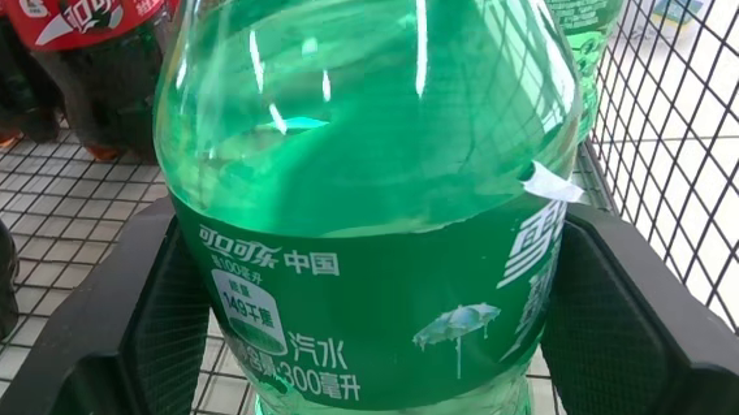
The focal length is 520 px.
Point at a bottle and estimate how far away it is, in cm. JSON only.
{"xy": [346, 294], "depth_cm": 5.9}
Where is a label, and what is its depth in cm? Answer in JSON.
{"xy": [86, 0], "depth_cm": 19.1}
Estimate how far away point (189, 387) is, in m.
0.074
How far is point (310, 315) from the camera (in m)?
0.061
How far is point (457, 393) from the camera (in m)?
0.071
